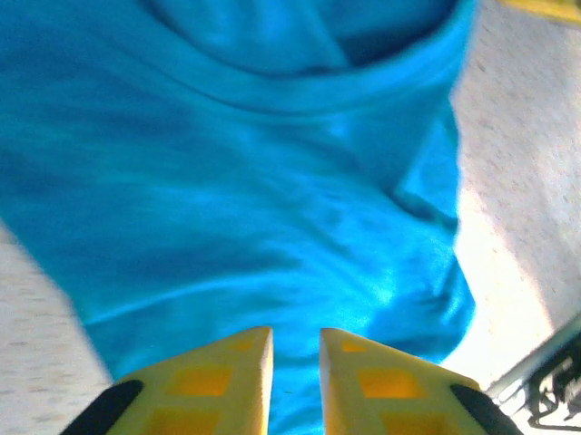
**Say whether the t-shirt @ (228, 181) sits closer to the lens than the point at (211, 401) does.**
no

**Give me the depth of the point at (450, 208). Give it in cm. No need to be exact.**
approx. 22 centimeters

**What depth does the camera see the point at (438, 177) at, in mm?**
approx. 212 millimeters

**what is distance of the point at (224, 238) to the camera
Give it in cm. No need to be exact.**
approx. 17 centimeters

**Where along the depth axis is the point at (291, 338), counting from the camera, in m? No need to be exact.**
approx. 0.20 meters

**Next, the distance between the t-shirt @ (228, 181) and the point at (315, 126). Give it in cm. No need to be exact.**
approx. 5 centimeters

